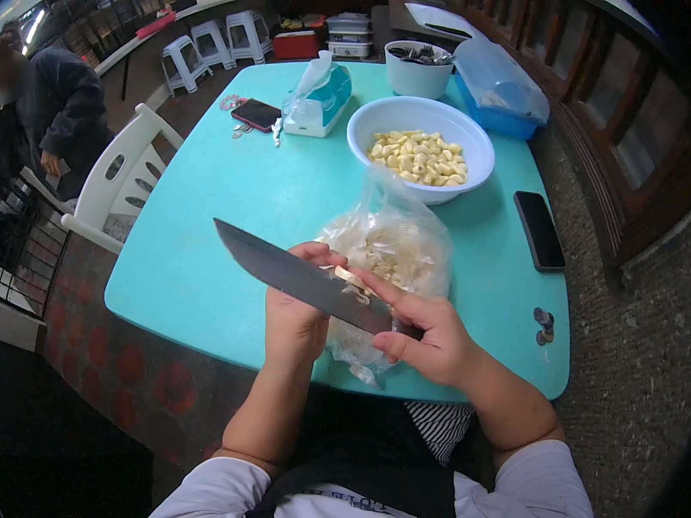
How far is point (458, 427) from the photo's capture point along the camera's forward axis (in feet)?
1.207

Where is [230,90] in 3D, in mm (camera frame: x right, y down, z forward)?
(-345, -531, 646)

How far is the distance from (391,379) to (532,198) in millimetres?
447

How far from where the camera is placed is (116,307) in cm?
36.1

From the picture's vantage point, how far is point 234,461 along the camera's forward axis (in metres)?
0.216

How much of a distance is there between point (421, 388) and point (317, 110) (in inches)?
20.51

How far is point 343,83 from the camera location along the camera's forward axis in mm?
530

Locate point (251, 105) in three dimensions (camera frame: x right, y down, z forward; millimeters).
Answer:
(-242, -417, 597)

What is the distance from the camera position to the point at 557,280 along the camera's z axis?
1.194 feet

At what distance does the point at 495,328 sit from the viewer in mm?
345

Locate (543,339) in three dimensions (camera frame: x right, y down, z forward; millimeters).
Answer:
(323, 124, 325)

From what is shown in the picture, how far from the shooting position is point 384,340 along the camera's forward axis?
0.201m

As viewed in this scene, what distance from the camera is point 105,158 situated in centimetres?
44.1

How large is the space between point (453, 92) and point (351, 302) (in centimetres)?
70.4

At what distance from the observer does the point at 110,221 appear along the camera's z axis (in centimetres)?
75.7
